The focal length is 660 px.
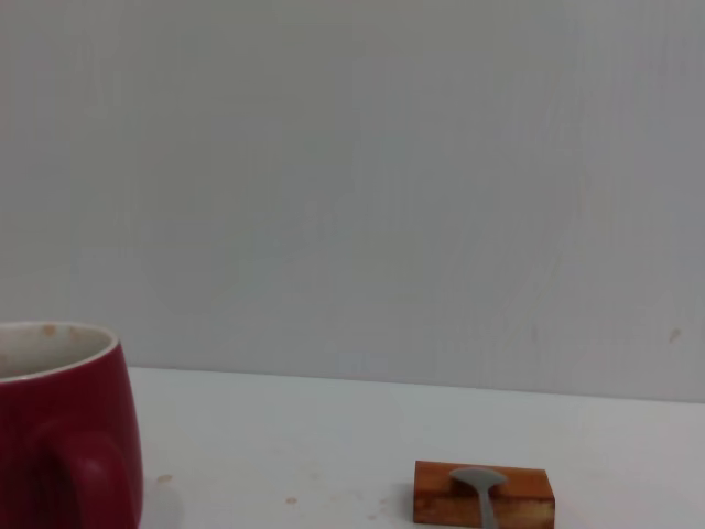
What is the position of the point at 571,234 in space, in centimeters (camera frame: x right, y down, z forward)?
(13.7, -2.1, 43.4)

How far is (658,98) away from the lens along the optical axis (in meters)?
0.407

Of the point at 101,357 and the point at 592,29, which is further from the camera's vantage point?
the point at 592,29

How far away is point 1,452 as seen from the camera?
212mm

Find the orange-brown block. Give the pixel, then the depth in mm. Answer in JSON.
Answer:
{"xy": [438, 506], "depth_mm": 292}

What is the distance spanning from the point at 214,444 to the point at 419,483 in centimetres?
13.0

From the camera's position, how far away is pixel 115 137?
455 millimetres

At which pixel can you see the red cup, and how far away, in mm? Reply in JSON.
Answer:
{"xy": [66, 431], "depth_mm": 215}

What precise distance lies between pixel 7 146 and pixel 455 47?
1.024ft

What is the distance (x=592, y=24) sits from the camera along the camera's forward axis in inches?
15.81

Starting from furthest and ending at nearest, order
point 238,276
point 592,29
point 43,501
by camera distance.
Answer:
point 238,276
point 592,29
point 43,501

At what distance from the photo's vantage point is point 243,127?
1.453 feet

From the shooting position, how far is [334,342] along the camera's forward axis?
472mm

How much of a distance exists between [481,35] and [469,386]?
231 millimetres

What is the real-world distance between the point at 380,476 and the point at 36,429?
0.176 m

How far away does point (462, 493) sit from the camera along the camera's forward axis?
29.2 cm

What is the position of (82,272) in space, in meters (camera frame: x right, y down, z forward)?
(-0.200, 0.005, 0.483)

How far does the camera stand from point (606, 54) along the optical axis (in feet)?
1.329

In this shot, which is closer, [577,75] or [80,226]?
[577,75]
